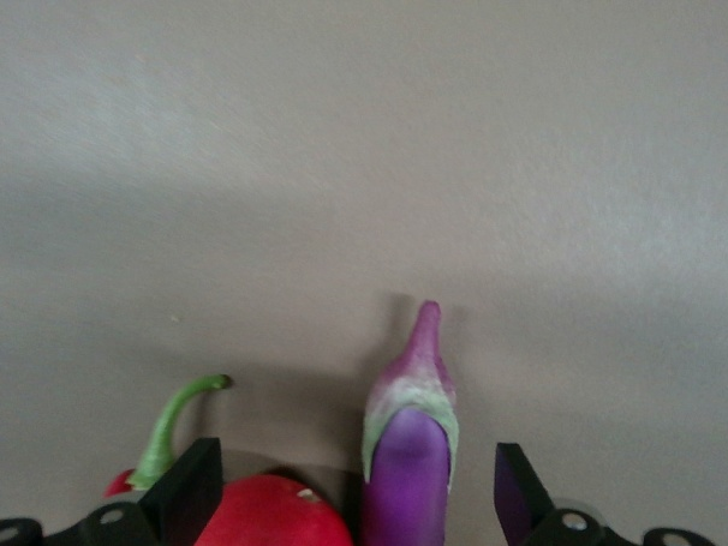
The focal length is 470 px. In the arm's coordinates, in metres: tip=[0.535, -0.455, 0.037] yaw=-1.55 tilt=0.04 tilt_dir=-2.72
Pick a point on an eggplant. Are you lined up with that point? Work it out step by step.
Eggplant: at (407, 503)
Where the gripper would land: (360, 455)
Offset right in the image ≈ 0.017 m
Offset up in the image ≈ -0.014 m
Image right, in the arm's axes = (cos(yaw), sin(yaw)) = (cos(-1.55), sin(-1.55)) = (0.021, -1.000)
Image up, in the arm's axes = (-sin(yaw), cos(yaw)) = (1.000, 0.021)
Move = offset right × image right + offset up × image up = 0.017 × (0.021, -1.000) + (-0.014) × (1.000, 0.021) = (-0.014, -0.017) m
Goal = tip + move = (0.535, -0.455) + (-0.014, -0.017) = (0.521, -0.472) m
Length of the move = √((-0.014)² + (-0.017)²) = 0.022 m
Lined up (within 0.02 m)? 0.022 ≥ 0.02, so no
